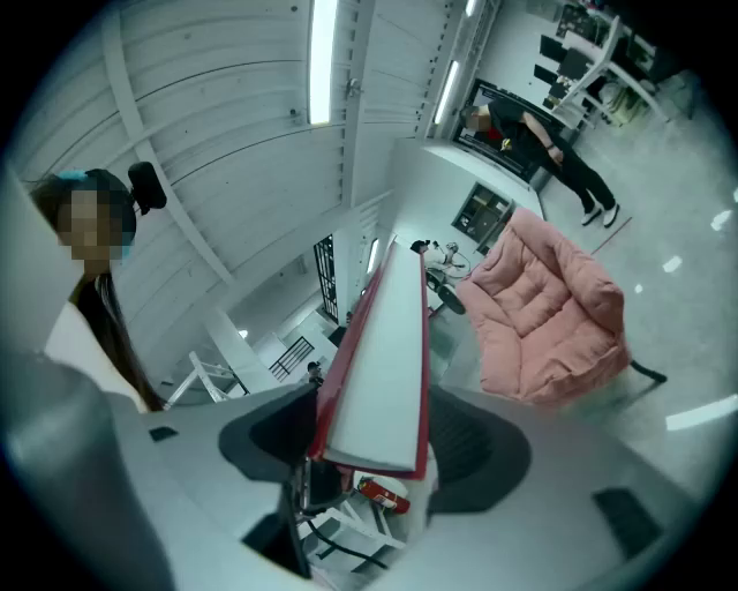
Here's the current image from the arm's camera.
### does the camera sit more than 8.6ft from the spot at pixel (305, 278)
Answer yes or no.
yes

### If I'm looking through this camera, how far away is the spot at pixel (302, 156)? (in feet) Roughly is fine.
5

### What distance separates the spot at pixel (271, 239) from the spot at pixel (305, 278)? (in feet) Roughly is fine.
13

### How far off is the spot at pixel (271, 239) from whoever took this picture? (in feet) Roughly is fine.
6

